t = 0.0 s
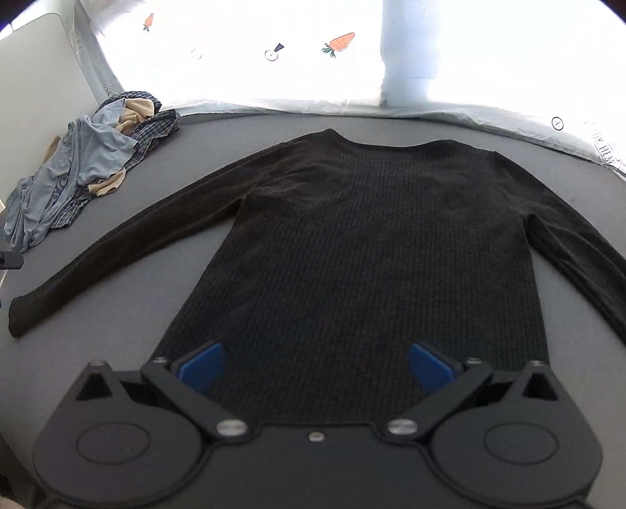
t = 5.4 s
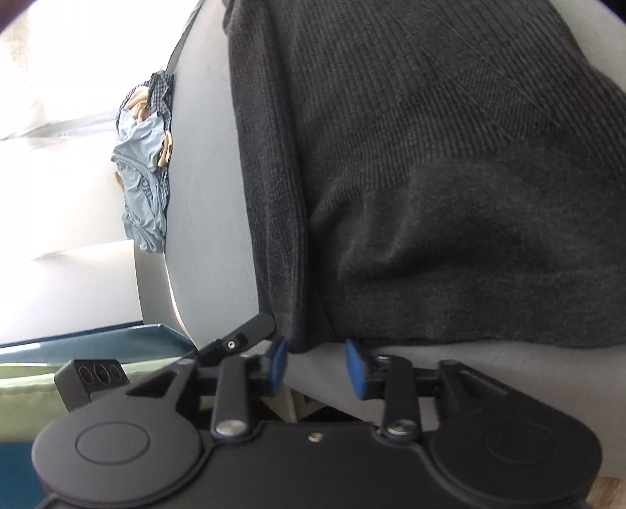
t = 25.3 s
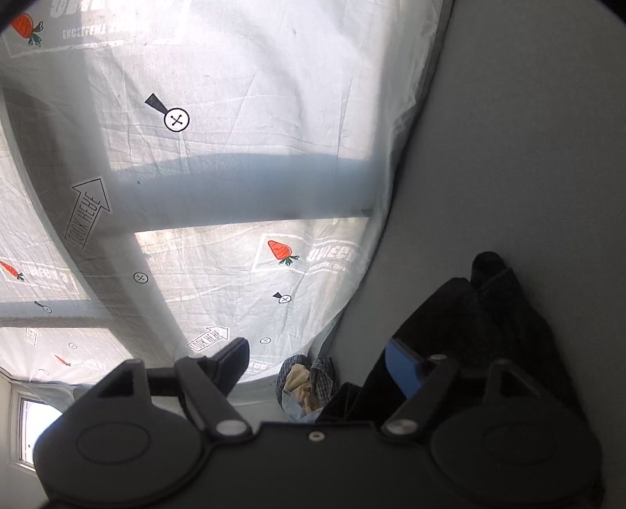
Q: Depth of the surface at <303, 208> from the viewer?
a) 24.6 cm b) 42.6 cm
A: b)
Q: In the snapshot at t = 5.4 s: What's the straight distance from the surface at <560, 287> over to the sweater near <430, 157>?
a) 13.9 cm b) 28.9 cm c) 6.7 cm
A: c)
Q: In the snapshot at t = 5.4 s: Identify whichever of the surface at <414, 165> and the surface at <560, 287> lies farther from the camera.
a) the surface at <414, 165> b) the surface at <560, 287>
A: a)
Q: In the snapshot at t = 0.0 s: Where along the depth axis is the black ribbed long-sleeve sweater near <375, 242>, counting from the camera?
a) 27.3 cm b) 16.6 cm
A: a)
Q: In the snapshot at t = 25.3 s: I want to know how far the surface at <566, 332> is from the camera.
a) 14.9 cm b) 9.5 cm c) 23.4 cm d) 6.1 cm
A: a)
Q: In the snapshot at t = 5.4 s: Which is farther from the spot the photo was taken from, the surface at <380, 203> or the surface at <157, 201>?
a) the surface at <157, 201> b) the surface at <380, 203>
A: a)
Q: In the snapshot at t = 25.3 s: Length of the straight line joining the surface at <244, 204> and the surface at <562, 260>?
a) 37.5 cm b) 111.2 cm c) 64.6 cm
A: a)
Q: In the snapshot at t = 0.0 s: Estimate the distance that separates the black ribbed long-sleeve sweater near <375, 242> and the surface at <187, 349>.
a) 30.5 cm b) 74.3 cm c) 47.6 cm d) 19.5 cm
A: d)
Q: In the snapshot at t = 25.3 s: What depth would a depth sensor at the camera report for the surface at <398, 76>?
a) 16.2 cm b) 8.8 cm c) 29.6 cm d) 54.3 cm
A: c)
